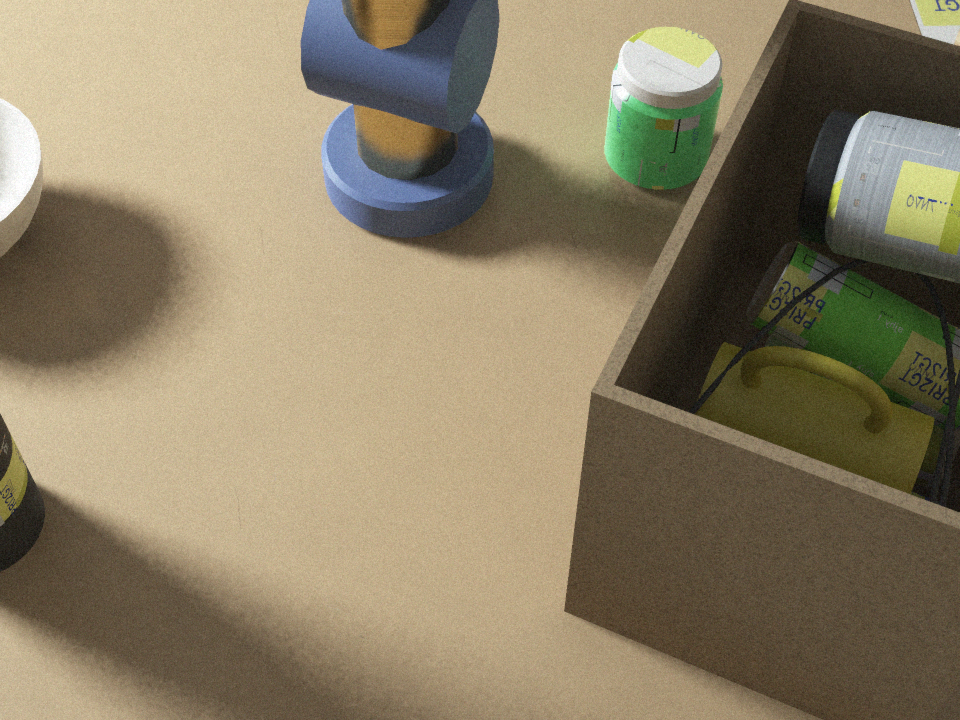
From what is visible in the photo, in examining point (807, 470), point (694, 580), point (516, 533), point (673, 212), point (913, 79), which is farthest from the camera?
point (673, 212)

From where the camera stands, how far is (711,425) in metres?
0.584

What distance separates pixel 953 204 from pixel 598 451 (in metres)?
0.220

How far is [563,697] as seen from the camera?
0.741 meters

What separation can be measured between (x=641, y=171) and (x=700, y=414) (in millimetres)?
311

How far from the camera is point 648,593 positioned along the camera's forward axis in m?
0.712

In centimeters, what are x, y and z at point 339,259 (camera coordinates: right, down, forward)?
(-9.7, -7.0, 92.9)

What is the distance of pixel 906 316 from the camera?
0.729 m

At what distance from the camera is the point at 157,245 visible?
0.936m

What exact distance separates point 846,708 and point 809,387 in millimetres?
175

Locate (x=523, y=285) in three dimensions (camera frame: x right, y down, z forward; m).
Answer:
(0.030, -0.051, 0.916)

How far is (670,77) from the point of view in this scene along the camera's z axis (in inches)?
35.55

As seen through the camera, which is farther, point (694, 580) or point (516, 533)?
point (516, 533)

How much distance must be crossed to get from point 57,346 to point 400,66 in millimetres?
292

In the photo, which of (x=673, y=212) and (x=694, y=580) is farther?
(x=673, y=212)

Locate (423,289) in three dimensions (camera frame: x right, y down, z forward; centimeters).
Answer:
(-3.9, -4.8, 91.4)

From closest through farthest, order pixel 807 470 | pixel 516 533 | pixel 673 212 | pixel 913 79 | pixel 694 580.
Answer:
pixel 807 470
pixel 694 580
pixel 913 79
pixel 516 533
pixel 673 212

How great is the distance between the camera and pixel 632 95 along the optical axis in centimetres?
91.0

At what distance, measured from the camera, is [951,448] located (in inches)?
26.43

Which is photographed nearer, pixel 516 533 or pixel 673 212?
pixel 516 533

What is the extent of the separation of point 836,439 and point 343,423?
31.9 cm

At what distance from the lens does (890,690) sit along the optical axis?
0.678m

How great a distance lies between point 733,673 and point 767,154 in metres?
0.321
